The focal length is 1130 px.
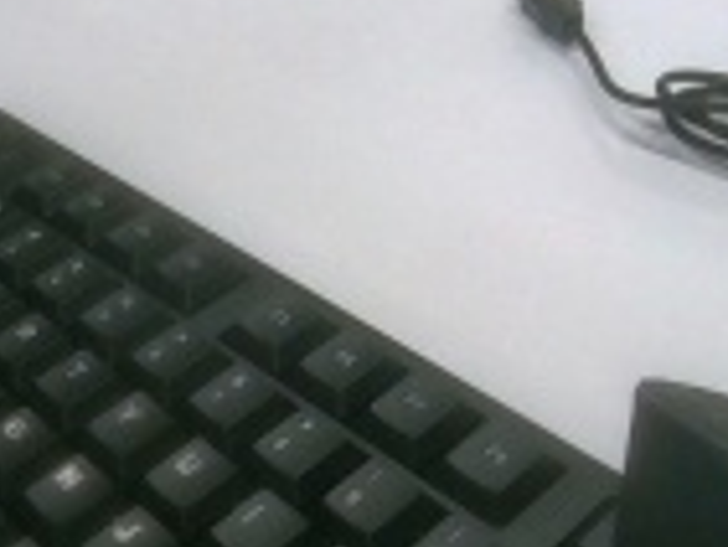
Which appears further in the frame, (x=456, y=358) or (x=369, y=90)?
(x=369, y=90)

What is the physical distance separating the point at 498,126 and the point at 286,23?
0.316 ft

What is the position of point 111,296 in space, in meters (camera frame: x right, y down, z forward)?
(-0.057, 0.005, 0.248)

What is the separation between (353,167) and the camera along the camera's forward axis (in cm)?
32.7

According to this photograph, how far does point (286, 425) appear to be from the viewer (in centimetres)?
21.6

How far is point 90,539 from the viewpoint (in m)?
0.196

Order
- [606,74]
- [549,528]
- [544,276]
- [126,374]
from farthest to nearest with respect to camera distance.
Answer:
[606,74]
[544,276]
[126,374]
[549,528]

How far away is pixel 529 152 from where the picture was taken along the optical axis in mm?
330

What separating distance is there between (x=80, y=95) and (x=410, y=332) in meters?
0.158

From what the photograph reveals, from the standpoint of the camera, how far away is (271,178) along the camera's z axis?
324mm

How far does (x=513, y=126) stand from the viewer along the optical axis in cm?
34.0

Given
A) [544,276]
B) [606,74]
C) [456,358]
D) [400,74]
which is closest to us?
[456,358]

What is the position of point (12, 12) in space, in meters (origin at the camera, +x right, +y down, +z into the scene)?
(-0.132, -0.098, 0.414)

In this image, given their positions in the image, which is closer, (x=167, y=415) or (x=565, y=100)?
(x=167, y=415)

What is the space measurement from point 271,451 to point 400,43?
20.3 cm

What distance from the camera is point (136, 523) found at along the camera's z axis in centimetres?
19.9

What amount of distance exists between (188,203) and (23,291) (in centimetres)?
7.1

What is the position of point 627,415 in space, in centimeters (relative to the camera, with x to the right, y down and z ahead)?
(5.4, 3.1, 24.9)

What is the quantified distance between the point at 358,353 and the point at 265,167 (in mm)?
110

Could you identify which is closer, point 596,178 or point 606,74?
point 596,178

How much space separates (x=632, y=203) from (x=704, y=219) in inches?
0.69

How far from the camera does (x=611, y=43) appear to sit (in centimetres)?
37.5

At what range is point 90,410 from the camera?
0.225 meters
